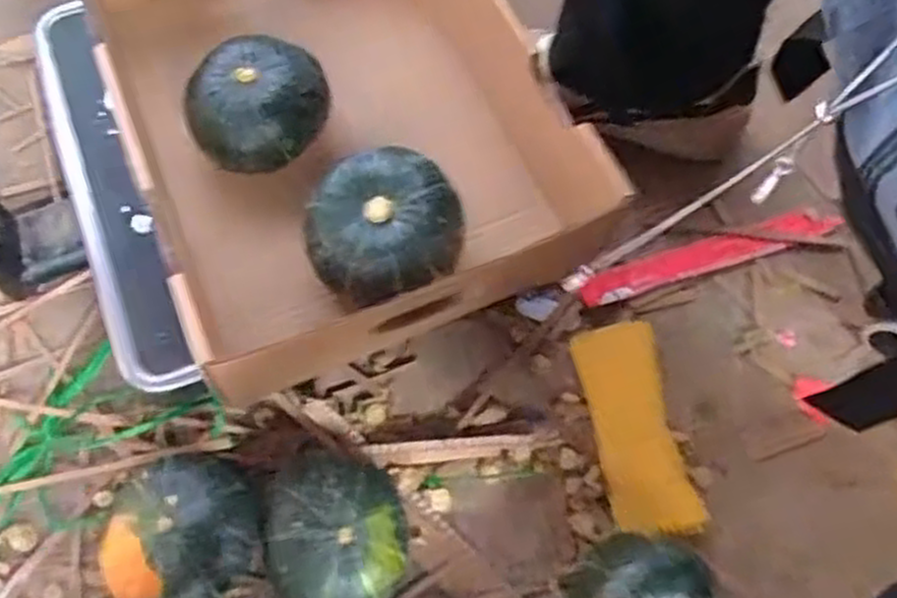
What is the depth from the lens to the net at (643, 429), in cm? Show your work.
Opposite edges: (603, 327), (666, 534)
True size across the line of sight ≈ 15.3 cm
Size in the image = √((666 − 603)² + (534 − 327)²) = 216 px
Focal length ≈ 780 px
Depth = focal length × true size / size in the image = 780 × 15.3 / 216 = 55.2 cm
